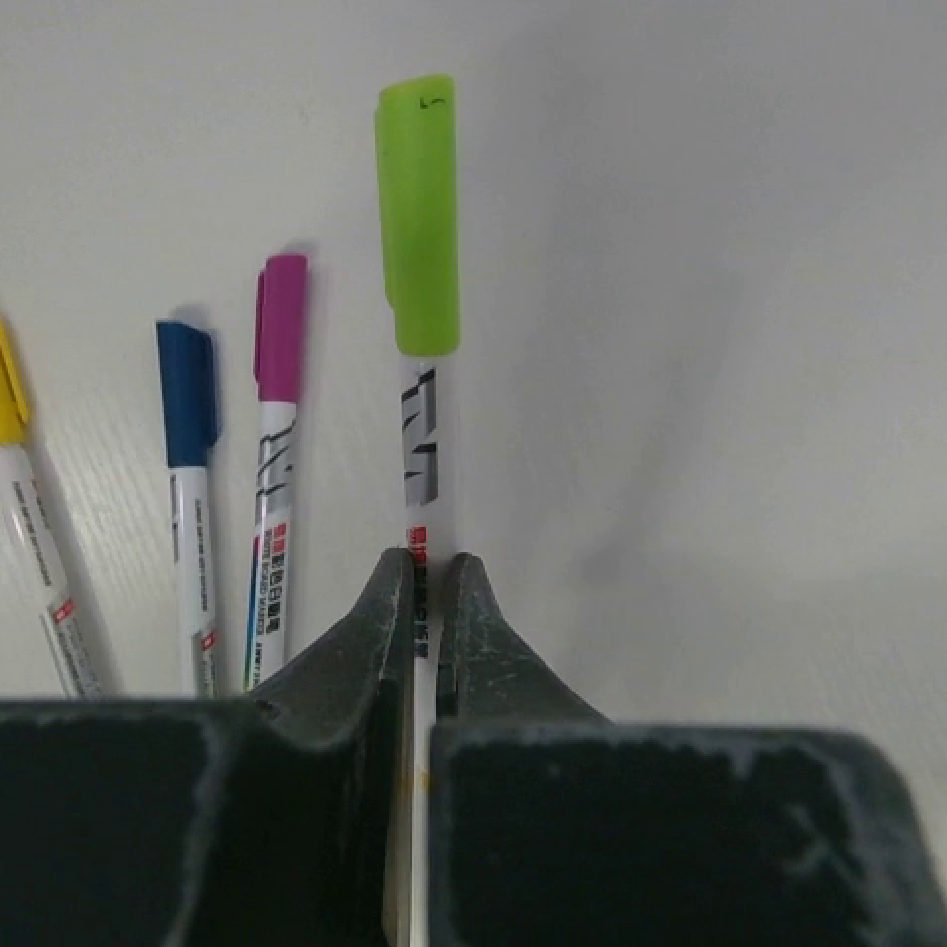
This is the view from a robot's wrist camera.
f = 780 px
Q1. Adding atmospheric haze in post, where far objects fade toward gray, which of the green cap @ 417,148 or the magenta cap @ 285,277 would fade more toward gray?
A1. the magenta cap

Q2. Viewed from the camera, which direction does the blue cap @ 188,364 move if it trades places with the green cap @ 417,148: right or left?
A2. right

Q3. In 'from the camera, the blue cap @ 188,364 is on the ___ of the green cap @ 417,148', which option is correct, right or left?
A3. left

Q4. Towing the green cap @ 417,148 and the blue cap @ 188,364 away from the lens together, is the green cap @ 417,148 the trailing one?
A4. yes

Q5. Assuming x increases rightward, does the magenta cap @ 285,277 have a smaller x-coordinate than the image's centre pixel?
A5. yes

